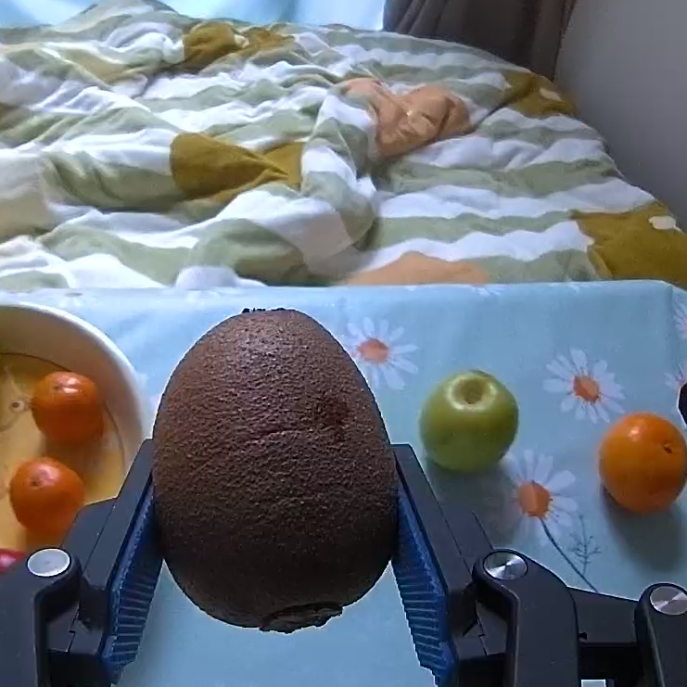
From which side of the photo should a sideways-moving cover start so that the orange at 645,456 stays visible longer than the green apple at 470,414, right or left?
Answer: Left.
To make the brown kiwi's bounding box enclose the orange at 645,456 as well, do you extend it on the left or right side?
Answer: Right.
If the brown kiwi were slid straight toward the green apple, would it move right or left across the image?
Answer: Right.
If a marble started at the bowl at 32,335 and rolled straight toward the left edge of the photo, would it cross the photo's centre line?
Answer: No.
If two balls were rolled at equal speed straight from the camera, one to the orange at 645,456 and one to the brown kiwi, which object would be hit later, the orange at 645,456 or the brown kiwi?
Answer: The orange.
